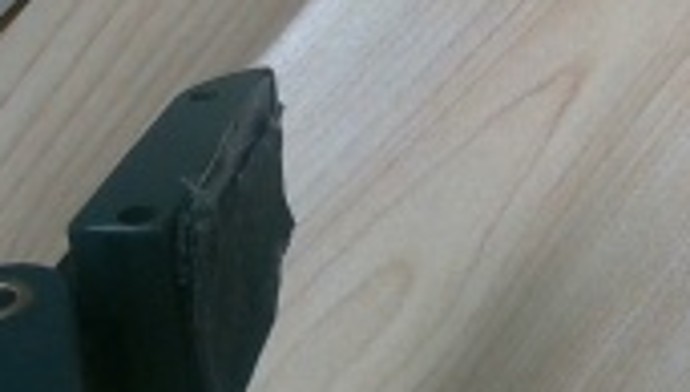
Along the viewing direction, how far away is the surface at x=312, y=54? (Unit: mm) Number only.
168
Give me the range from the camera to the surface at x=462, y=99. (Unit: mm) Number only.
162
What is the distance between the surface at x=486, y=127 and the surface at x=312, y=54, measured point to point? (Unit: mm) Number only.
36
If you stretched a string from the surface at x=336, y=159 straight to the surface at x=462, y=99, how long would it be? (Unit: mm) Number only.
26
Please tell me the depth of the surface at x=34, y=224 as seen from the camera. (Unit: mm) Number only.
170
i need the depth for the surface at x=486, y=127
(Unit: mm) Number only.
160
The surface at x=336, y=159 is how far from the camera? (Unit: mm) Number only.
163
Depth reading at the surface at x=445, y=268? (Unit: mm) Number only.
156
